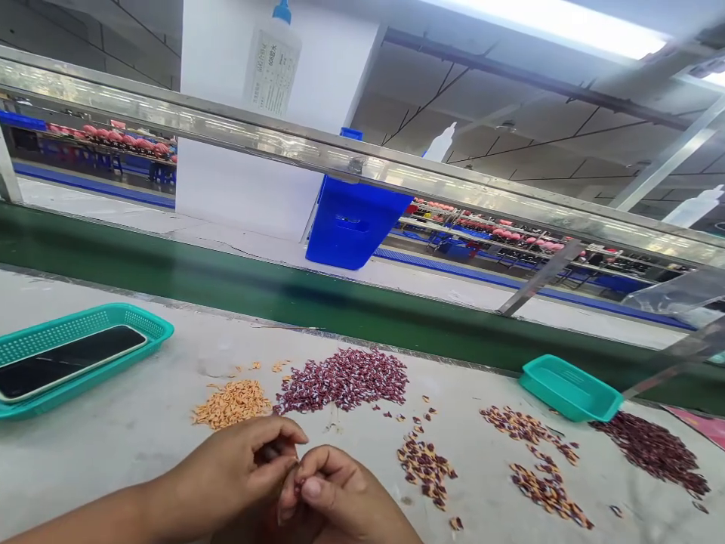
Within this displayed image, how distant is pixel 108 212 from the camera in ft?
2.666

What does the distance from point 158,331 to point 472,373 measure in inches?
27.49

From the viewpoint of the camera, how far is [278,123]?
0.342m

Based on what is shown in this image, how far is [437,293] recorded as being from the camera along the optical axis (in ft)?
3.702

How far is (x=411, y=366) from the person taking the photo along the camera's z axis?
574mm

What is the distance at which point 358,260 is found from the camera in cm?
109.7

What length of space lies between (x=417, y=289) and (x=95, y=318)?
1.022m

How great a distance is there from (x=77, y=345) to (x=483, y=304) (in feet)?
5.059

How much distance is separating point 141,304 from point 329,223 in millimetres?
709

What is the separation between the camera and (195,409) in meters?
0.303

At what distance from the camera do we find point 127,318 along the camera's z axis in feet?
1.229

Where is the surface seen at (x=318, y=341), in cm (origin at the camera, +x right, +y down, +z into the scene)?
(-10.0, 20.7, 53.3)

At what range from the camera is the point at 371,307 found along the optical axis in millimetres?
858

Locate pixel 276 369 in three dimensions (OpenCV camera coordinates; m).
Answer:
(-0.158, 0.238, 0.418)

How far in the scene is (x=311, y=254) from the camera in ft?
3.354

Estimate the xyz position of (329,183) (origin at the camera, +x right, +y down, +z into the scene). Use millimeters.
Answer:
(-124, -421, 856)

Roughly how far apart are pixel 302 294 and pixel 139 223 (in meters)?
0.764
